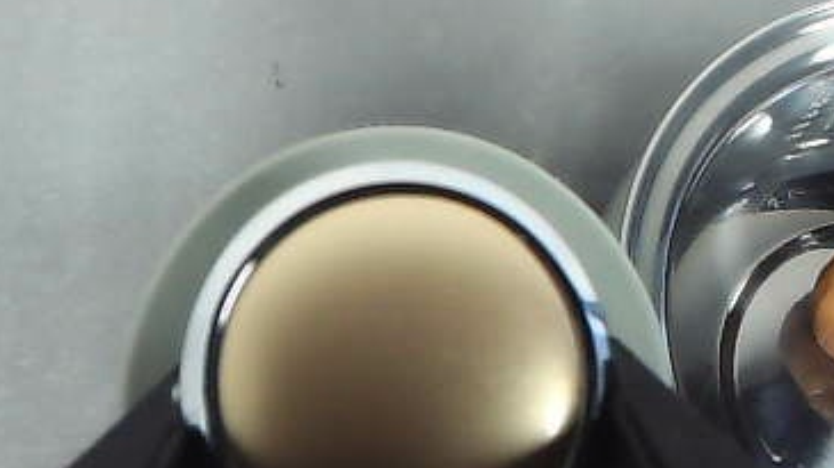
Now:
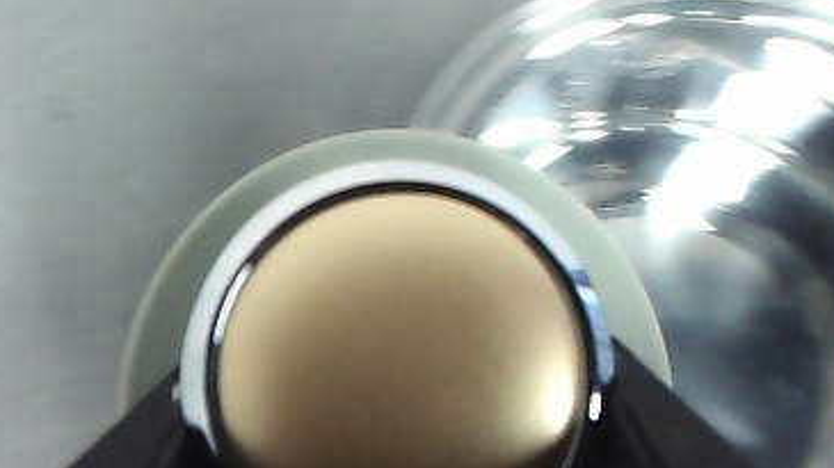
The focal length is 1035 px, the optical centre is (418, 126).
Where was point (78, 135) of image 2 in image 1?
[293, 103]
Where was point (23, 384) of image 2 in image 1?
hidden
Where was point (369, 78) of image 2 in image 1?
[576, 75]
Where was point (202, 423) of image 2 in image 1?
on the gripper
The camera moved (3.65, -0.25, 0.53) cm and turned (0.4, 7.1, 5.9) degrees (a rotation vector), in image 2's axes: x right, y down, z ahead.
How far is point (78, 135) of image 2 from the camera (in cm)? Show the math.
In image 1: (293, 103)
Lens distortion: small
Without the rotation = (293, 103) rotated by (-0.4, -7.1, -5.9) degrees = (159, 130)
Parallax in x = 159 - 78 = 81 px
Pixels from centre = 159 - 418 = -259 px
Depth = (focal length * move right - pixels from centre * move ahead) / parallax = (1035 * 3.65 - (-259) * 0.53) / 81 = (3777.75 - (-137.27)) / 81 = 3915.02 / 81 = 48.3 cm
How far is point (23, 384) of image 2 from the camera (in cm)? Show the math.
In image 1: hidden, so can't triangulate
Depth ~ 43.5 cm
